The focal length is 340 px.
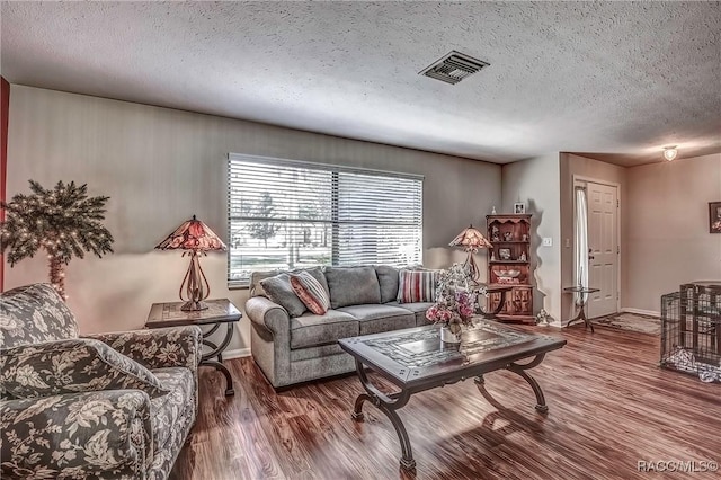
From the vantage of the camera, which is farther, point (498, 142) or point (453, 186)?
point (453, 186)

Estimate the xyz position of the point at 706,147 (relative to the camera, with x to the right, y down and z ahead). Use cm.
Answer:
(450, -121, 437)

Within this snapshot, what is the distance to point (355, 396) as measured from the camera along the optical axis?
103 inches

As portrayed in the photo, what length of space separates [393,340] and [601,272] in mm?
4652

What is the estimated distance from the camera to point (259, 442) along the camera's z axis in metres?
2.00

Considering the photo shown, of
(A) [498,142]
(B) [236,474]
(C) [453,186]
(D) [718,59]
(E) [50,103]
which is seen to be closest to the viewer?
(B) [236,474]

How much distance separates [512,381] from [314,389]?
164cm

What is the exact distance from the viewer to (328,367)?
9.30ft

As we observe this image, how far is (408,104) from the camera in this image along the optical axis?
3.07 metres

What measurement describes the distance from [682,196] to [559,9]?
5017 mm

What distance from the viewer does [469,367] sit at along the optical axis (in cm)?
188

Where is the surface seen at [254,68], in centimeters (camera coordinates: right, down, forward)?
(-76, -123, 241)

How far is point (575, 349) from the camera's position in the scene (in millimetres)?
3680

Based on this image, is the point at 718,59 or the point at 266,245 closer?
the point at 718,59

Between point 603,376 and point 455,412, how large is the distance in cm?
158

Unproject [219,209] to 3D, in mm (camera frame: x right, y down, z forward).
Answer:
(-1435, -314, 3416)

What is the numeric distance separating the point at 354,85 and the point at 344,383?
96.4 inches

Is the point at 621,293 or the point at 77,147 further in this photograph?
the point at 621,293

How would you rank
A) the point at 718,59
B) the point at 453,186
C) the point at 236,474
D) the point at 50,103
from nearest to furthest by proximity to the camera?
the point at 236,474, the point at 718,59, the point at 50,103, the point at 453,186

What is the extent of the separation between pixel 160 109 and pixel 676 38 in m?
3.95

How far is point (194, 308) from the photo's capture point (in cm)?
273

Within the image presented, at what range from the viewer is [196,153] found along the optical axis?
331cm

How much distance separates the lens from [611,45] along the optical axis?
2.12m
